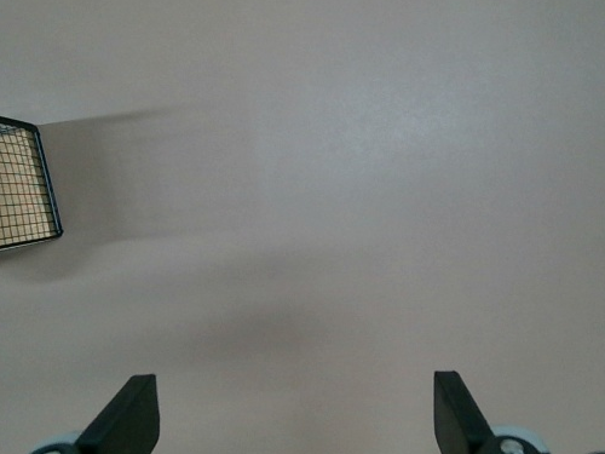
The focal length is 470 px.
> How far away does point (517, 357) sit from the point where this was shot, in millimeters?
Roughly 655 mm.
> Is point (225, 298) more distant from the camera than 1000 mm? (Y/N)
N.
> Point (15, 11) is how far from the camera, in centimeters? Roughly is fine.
Roughly 64 cm.
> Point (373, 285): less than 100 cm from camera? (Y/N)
Y.
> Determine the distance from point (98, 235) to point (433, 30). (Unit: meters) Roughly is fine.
Roughly 0.54 m.
